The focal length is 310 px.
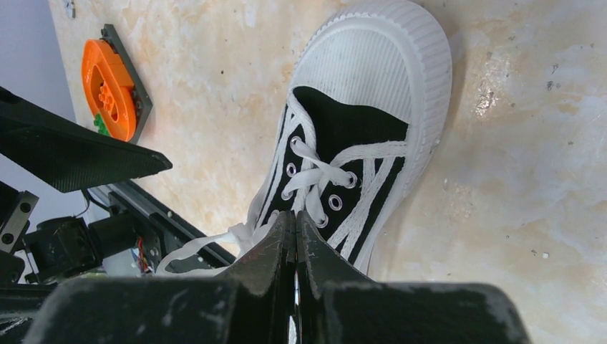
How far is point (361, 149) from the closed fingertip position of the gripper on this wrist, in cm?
4.6

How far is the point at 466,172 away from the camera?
0.550ft

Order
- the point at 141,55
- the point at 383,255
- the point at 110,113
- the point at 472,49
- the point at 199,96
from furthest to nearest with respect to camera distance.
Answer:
the point at 110,113
the point at 141,55
the point at 199,96
the point at 383,255
the point at 472,49

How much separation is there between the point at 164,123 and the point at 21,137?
232 millimetres

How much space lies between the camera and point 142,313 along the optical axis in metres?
0.03

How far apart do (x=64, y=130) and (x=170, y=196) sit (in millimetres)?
282

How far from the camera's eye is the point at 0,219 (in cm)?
17.0

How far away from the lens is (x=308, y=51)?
16.7cm

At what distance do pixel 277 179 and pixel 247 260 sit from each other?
0.347ft

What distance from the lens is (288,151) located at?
184 mm

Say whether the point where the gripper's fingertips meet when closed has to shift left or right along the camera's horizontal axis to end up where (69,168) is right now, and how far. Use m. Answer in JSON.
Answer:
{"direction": "left", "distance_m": 0.129}

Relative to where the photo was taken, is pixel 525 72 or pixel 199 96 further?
pixel 199 96

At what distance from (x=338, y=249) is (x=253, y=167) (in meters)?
0.15

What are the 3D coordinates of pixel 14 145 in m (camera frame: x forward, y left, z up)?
(0.157, 0.149, 0.015)

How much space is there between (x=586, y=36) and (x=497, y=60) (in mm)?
31

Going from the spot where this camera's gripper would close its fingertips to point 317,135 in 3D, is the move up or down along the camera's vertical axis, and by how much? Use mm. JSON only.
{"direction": "up", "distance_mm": 42}

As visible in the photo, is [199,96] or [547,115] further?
[199,96]

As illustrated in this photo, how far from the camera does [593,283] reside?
0.14 meters

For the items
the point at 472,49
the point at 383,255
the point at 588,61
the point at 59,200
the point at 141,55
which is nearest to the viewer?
the point at 588,61

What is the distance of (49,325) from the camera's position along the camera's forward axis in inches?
1.20

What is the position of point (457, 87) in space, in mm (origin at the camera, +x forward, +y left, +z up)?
(160, -80, 45)

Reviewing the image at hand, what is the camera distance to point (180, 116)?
1.155ft

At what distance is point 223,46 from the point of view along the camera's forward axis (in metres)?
0.27

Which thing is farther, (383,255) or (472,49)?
(383,255)

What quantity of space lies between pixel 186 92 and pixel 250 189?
0.424ft

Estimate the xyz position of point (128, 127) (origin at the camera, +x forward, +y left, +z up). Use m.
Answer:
(0.391, 0.223, 0.060)

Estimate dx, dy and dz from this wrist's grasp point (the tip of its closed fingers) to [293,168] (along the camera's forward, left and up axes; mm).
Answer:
(32, 2, 24)
